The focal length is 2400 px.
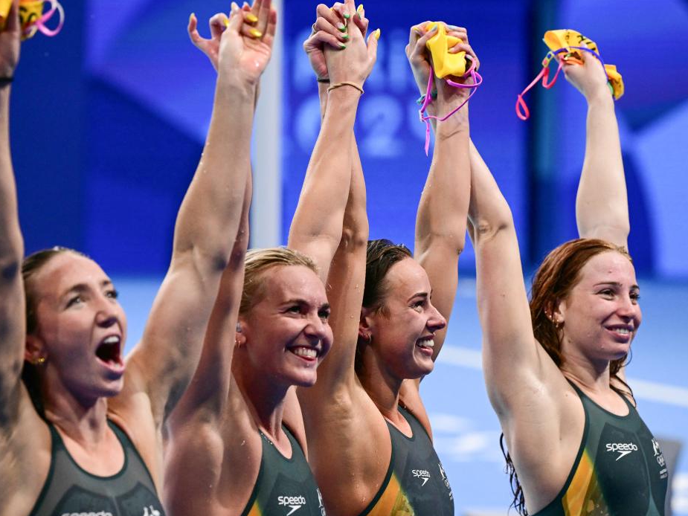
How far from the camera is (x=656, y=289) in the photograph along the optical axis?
29859 mm

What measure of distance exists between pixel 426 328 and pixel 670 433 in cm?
1027

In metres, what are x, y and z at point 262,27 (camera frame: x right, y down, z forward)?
(-0.17, -0.49, 5.08)

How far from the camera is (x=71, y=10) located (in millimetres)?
22785

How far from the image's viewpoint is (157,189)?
24.2 m

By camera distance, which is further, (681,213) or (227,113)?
(681,213)

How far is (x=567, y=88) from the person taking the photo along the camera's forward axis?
1012 inches

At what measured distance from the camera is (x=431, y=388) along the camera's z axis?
18477 mm

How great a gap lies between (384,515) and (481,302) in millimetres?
754

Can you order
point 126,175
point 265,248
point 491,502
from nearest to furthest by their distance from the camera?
point 265,248
point 491,502
point 126,175

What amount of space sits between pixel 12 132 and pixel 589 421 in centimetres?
1791

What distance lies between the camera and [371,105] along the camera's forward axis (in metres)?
23.5

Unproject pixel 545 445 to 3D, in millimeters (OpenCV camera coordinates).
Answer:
(493, 460, 5881)

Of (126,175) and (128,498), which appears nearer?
(128,498)

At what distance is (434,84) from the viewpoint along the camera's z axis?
6.32 m

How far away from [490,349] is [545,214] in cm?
2155

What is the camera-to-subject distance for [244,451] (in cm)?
493

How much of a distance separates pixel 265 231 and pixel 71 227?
14.1m

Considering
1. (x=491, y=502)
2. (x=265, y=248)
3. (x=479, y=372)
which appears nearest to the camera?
(x=265, y=248)

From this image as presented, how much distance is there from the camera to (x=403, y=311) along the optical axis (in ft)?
18.6

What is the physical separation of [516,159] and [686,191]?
85.7 inches

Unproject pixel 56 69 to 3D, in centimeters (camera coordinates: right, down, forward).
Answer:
(-274, -180, 2283)

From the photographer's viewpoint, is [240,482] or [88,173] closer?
[240,482]
